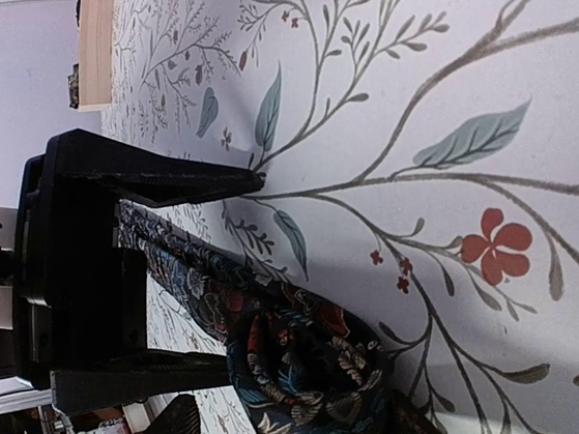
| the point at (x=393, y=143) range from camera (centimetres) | 8.2 |
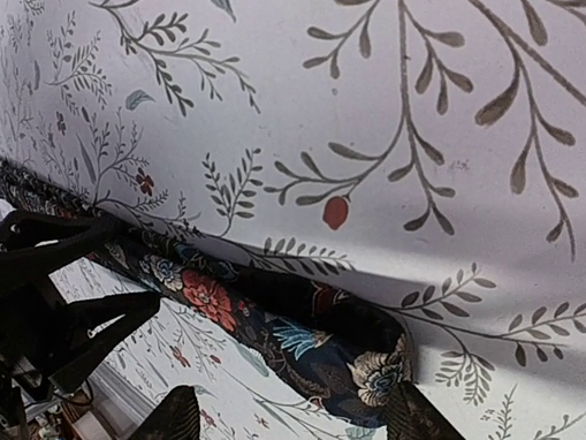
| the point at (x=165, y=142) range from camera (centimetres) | 14.8 |
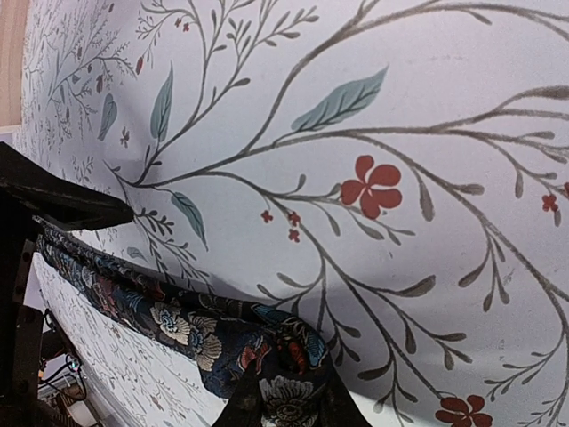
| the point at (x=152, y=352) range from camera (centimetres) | 18.1 |
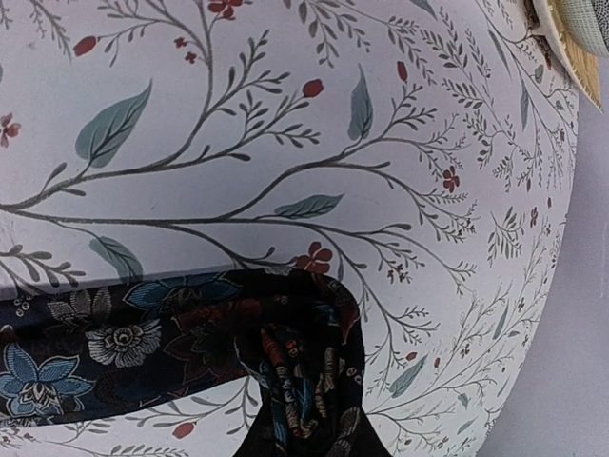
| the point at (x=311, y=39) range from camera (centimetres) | 11.4 |
